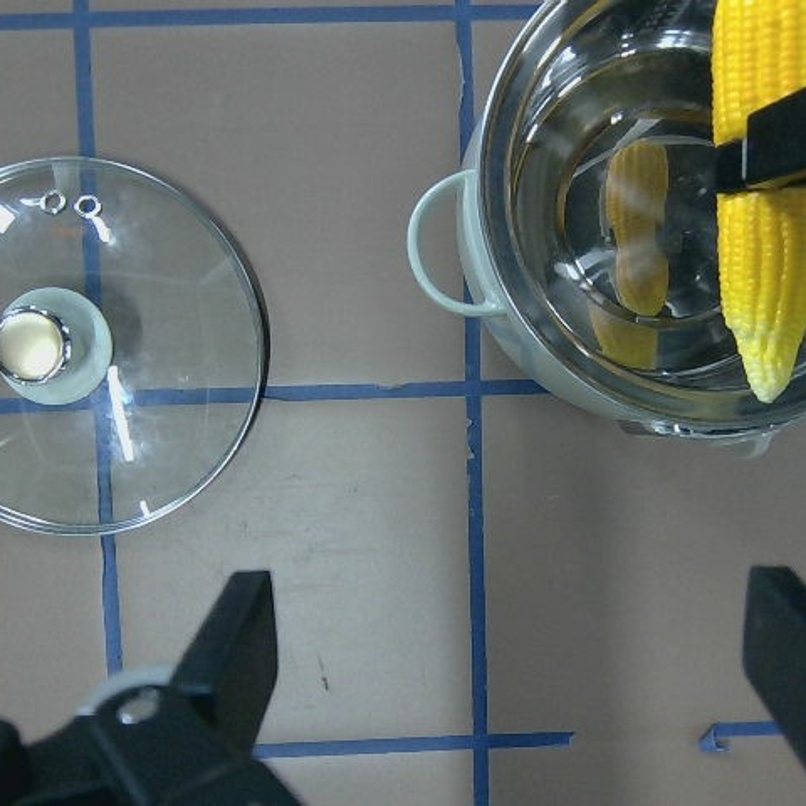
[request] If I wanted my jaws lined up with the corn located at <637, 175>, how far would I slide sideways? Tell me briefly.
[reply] 8.3cm right to line up with the corn located at <637, 175>.
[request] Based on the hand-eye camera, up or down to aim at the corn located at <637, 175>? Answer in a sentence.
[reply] It has to go up to point at the corn located at <637, 175>.
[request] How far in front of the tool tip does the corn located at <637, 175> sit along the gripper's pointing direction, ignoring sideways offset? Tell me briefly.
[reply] 30.1cm ahead.
